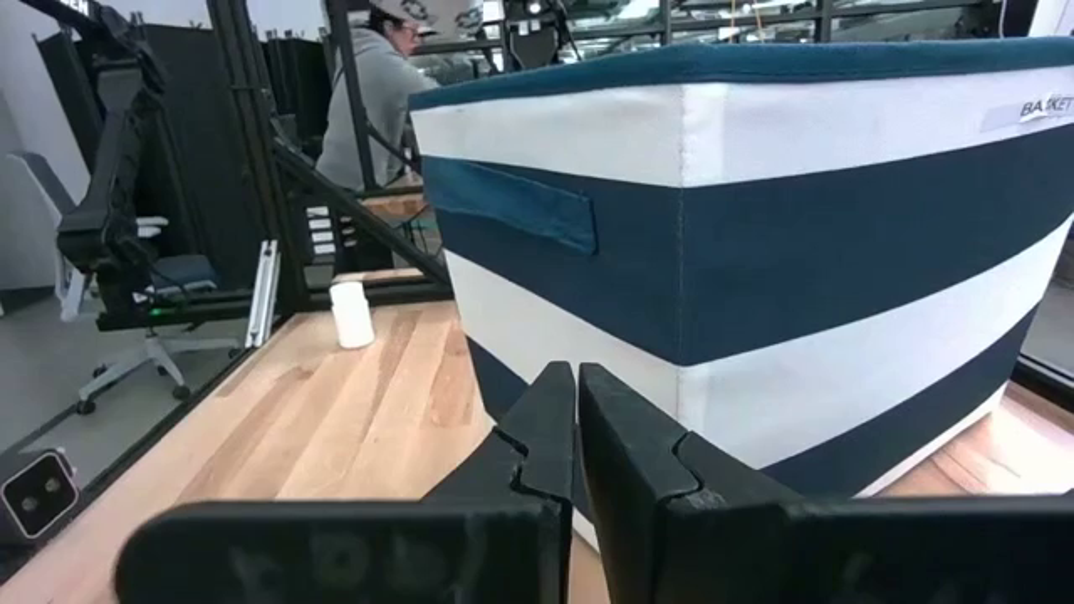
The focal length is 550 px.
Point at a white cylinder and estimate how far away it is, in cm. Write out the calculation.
Location: (353, 316)
Edge pixels: (345, 280), (358, 346)
Apparent size = √((358 − 345)² + (346 − 280)²) = 67 px
Physical size ≈ 7.8 cm
Depth = focal length × physical size / apparent size = 550 × 7.8 / 67 = 64.0 cm
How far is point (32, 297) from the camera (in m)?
3.709
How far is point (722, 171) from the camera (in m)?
0.165
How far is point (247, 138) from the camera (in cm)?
69.6
